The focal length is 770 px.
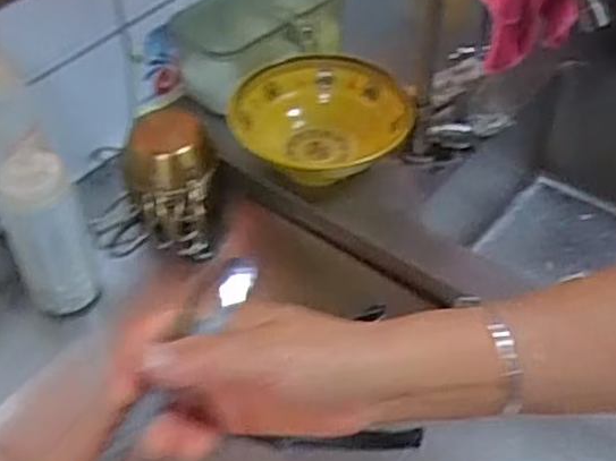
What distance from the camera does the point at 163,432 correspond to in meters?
0.33

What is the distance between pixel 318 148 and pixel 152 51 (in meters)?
0.22

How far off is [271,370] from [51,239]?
421mm

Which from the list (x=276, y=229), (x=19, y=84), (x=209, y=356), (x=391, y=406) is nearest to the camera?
(x=209, y=356)

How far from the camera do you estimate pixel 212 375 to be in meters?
0.33

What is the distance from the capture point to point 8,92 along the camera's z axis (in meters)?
0.69

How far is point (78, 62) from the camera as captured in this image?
0.80m

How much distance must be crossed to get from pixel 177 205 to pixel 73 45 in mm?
200

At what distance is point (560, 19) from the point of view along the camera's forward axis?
0.73 meters

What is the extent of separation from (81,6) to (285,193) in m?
0.28

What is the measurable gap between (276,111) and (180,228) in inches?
6.87

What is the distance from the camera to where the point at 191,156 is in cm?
77.7

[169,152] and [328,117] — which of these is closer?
[169,152]

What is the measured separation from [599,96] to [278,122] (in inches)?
16.02

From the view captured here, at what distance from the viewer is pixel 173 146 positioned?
0.77 metres

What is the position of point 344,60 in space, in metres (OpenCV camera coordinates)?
(0.040, -0.189, 0.859)

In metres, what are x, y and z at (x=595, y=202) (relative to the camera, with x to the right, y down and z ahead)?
(0.383, -0.038, 1.055)

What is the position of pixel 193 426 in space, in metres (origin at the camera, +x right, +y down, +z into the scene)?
(-0.051, 0.088, 0.341)

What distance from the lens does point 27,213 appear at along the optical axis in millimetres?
664

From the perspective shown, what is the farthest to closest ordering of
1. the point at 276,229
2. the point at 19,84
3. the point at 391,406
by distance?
1. the point at 276,229
2. the point at 19,84
3. the point at 391,406

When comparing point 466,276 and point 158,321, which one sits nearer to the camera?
point 158,321

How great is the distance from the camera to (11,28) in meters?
0.72

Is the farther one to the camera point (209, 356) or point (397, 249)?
point (397, 249)
